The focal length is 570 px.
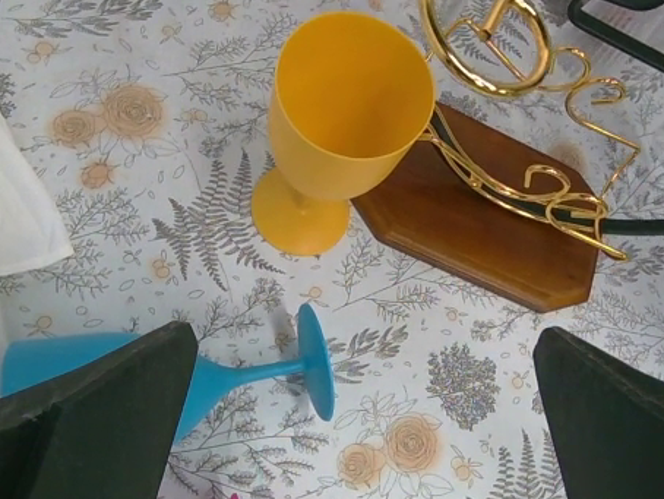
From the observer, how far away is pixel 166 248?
40.2 centimetres

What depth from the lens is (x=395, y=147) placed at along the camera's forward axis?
1.051 feet

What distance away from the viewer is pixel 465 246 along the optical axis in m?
0.439

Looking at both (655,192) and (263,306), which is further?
(655,192)

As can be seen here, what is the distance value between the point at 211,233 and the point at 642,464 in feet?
1.167

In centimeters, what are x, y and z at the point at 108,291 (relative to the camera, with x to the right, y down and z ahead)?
(-14.7, 2.8, 38.5)

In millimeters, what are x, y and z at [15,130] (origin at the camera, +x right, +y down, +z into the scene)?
(-217, -81, 406)

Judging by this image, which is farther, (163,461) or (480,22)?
(480,22)

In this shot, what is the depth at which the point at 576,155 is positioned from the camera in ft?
1.669

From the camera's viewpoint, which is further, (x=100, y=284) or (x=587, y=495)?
(x=100, y=284)

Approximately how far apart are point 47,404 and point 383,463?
0.330 m

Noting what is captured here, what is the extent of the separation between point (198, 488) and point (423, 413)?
16.0 cm

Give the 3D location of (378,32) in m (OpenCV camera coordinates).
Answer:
(0.025, -0.114, 0.301)

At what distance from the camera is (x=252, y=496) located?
0.363m

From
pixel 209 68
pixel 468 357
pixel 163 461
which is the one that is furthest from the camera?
pixel 209 68

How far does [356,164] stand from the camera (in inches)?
11.21

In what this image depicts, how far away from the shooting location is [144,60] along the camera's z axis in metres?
0.444

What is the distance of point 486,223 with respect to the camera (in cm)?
44.9

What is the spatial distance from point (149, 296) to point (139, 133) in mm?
122

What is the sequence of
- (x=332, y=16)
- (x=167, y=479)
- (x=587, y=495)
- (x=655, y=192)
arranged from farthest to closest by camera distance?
(x=655, y=192) > (x=167, y=479) > (x=332, y=16) > (x=587, y=495)

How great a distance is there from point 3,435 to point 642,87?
2.053 feet

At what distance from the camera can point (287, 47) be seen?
0.284 m

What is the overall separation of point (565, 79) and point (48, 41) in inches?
17.43
